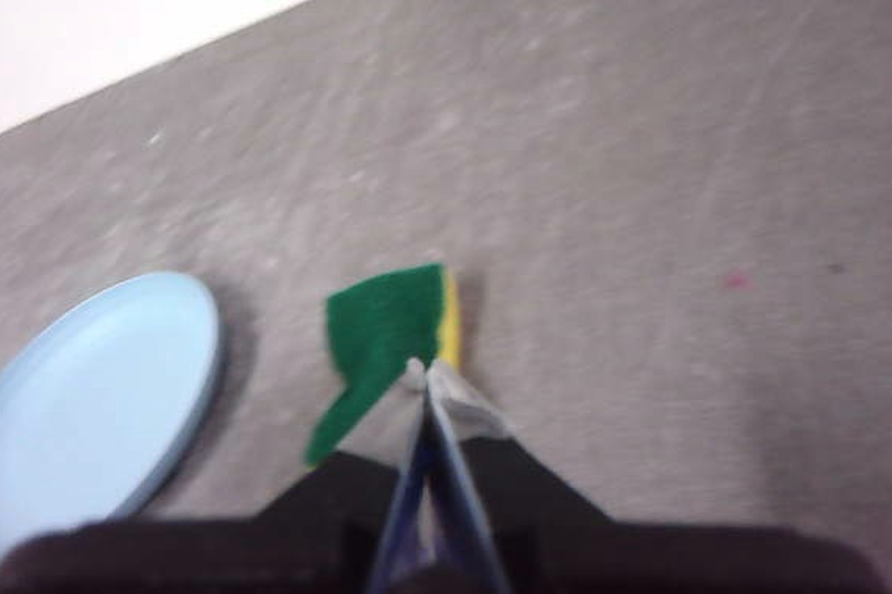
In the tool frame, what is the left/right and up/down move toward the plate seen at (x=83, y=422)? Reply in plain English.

Go 0.206 meters left and 0.179 meters down.

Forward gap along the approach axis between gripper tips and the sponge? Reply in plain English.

Roughly 0.179 meters.

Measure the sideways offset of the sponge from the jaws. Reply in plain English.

0.014 meters left.

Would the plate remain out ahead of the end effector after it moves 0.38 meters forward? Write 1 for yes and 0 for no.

0

